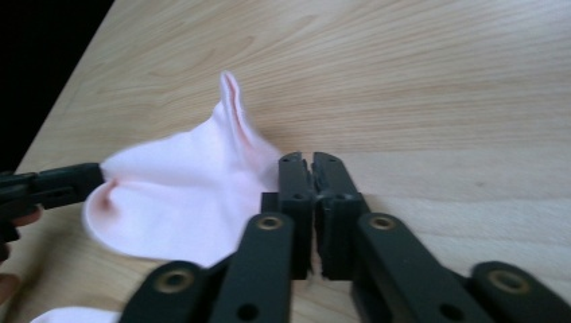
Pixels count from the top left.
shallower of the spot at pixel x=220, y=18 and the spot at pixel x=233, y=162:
the spot at pixel x=233, y=162
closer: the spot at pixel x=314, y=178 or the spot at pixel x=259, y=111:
the spot at pixel x=314, y=178
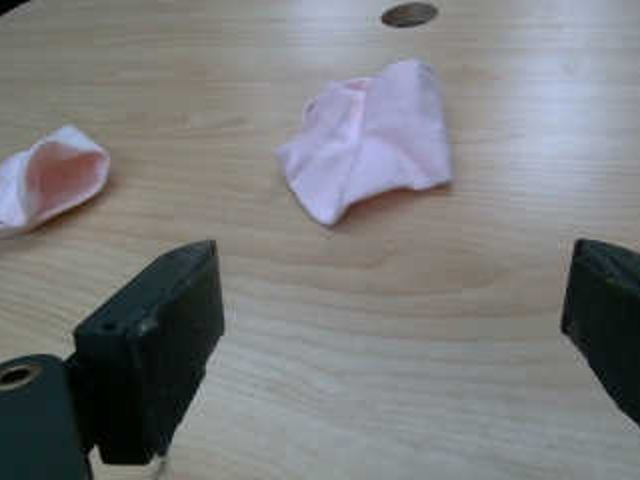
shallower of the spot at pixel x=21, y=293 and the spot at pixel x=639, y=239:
the spot at pixel x=639, y=239
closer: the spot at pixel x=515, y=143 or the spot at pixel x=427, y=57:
the spot at pixel x=515, y=143
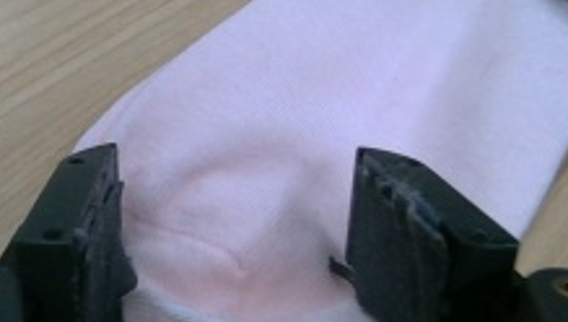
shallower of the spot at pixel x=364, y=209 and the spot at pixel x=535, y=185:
the spot at pixel x=364, y=209
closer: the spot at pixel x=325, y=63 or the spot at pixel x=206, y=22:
the spot at pixel x=325, y=63
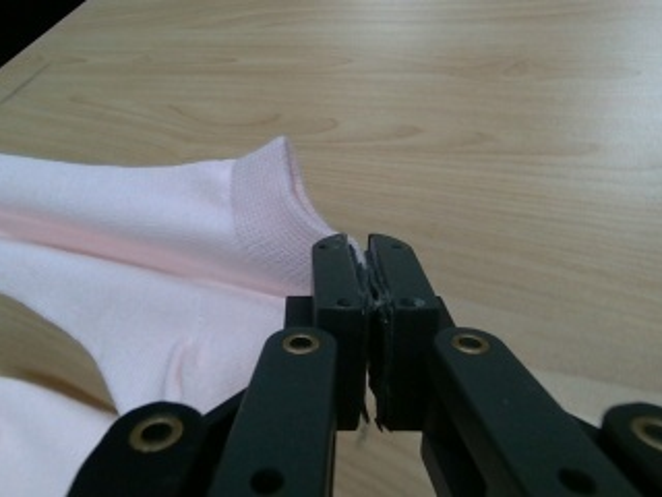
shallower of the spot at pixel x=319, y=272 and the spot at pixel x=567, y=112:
the spot at pixel x=319, y=272
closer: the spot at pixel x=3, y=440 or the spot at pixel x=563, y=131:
the spot at pixel x=3, y=440
